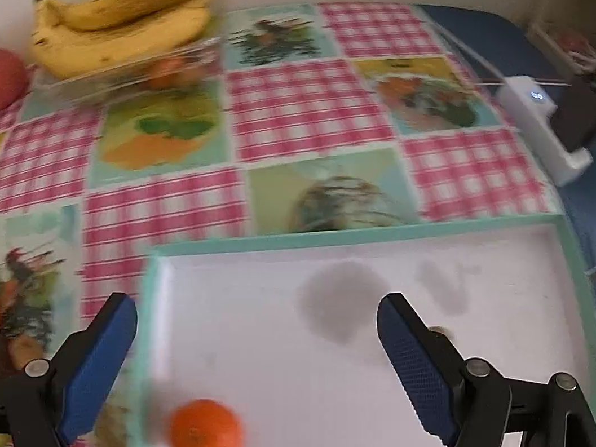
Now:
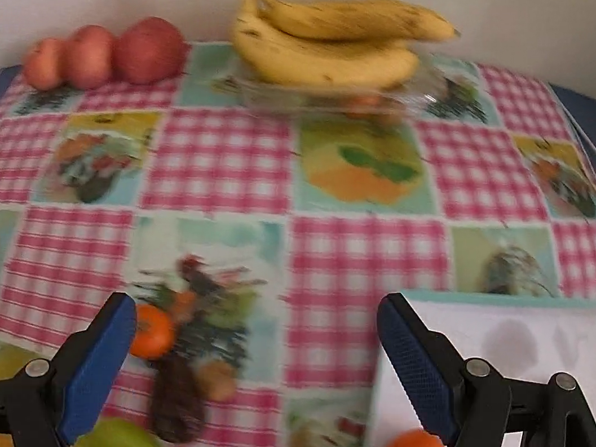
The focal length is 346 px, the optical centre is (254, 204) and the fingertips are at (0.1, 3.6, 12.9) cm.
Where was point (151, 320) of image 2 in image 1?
out of view
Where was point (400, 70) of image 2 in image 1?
[184, 29]
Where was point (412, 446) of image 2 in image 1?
[188, 419]
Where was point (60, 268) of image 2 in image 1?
out of view
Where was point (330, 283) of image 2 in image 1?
[117, 252]
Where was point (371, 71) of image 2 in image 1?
[151, 39]
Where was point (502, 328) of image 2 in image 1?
[332, 275]
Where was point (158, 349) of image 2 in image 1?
out of view
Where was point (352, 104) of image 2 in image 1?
[148, 76]
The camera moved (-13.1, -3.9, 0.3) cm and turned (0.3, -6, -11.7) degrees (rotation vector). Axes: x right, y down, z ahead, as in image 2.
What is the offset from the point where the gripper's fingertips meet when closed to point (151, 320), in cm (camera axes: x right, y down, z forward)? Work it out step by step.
In image 1: out of view, so can't triangulate
Estimated depth ≈ 20.4 cm
Right of the camera ≈ -6.5 cm
Down from the camera ≈ 7.4 cm
From the fingertips = (right, down, depth) - fingertips = (-6.5, 7.4, 20.4) - (0.1, 3.6, 12.9) = (-6.6, 3.8, 7.5) cm
Would the fingertips close on that exact spot? no
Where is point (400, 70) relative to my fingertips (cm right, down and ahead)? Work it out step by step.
In image 1: (184, 29)
Lens distortion: too large to triangulate
Estimated depth ≈ 27.3 cm
Right of the camera ≈ 13.0 cm
Down from the camera ≈ -11.9 cm
From the fingertips = (right, down, depth) - fingertips = (13.0, -11.9, 27.3) - (0.1, 3.6, 12.9) = (12.9, -15.5, 14.4) cm
Would the fingertips close on that exact spot? no
